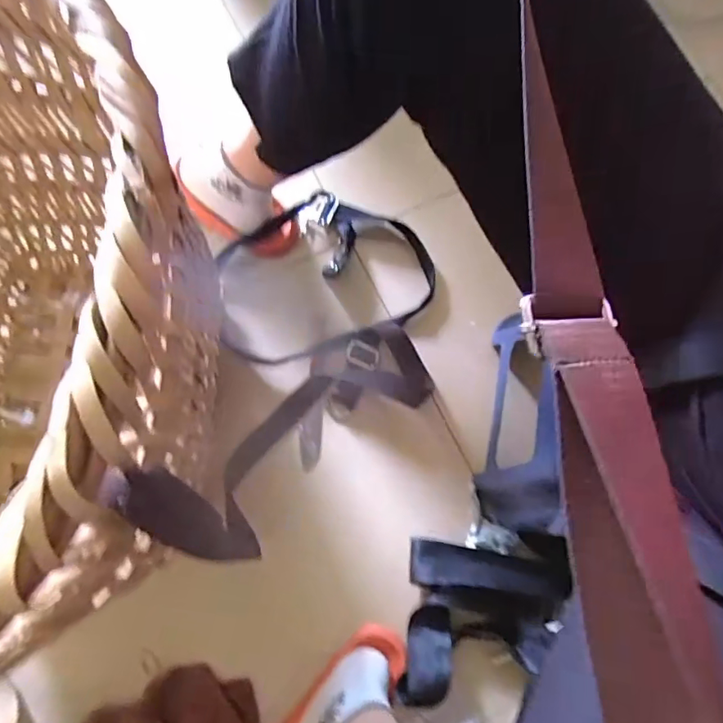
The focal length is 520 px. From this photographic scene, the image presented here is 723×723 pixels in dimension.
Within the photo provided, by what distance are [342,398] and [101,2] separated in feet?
1.568

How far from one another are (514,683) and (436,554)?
0.165 m

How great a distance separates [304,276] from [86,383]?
0.499m

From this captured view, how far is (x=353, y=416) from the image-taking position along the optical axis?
67.0 cm

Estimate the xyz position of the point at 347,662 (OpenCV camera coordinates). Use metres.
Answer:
(-0.016, 0.331, 0.570)

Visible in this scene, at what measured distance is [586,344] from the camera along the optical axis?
0.702ft

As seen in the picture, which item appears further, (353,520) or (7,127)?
(353,520)

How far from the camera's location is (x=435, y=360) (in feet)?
2.179

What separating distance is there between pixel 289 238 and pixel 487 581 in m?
0.493

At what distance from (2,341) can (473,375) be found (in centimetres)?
58.2

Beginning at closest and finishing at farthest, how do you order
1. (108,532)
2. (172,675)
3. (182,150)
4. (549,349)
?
(549,349), (108,532), (172,675), (182,150)

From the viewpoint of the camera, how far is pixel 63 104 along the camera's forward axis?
1.432ft

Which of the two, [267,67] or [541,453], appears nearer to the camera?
[267,67]

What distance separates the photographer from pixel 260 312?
67.8 centimetres

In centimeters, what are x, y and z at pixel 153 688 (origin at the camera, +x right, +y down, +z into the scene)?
(-23.0, 36.1, 57.3)

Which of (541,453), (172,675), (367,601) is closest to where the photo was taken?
(541,453)

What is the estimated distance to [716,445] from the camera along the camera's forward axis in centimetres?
30.5

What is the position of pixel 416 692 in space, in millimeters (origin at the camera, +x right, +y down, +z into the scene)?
(59, 354, 554)

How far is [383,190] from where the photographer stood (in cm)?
68.3

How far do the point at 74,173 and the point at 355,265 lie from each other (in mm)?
338

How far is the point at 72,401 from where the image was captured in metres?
0.219

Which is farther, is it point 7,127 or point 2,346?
point 2,346

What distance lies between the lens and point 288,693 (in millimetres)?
603
